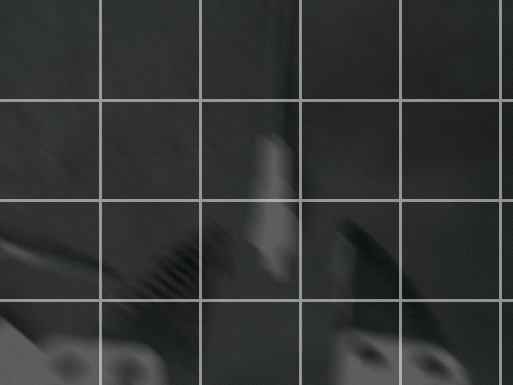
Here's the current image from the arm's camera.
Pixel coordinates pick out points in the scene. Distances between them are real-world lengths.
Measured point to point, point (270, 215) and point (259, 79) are 1.9 in apart.
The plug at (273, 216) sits 5.3 in from the camera.
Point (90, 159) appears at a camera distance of 5.6 in.
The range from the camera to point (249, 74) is 4.8 in.
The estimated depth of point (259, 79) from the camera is 4.8 in.
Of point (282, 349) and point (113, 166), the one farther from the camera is point (282, 349).
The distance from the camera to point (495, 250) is 6.2 in.
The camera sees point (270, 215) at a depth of 5.4 in.
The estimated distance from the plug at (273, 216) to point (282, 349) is 3.9 in.
